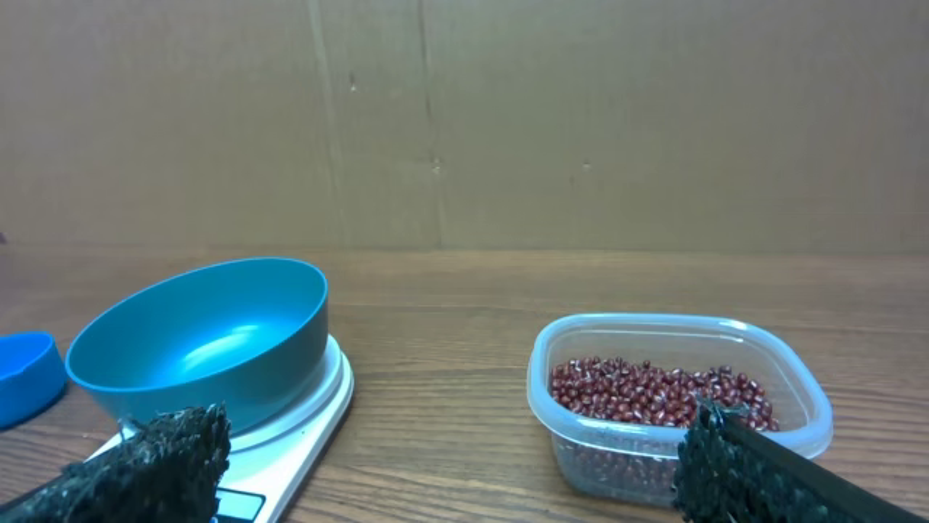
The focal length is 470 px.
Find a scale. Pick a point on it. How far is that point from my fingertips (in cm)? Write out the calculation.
Where the fingertips would meet: at (459, 432), depth ≈ 9.5 cm
Scale: at (276, 452), depth ≈ 31.3 cm
Forward = object depth − fingertip depth = 31.3 − 9.5 = 21.8 cm
Right of the fingertips ≈ -12.3 cm
Down from the fingertips ≈ 9.4 cm
Straight-line distance = √(forward² + right² + down²) = √(21.8² + (-12.3)² + 9.4²) = 26.7 cm
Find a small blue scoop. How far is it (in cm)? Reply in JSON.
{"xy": [34, 378], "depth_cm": 39.0}
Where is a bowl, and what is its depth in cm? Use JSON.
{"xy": [211, 339], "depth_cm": 39.5}
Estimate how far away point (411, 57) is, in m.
0.57
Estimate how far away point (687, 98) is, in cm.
52.2
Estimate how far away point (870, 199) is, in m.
0.52
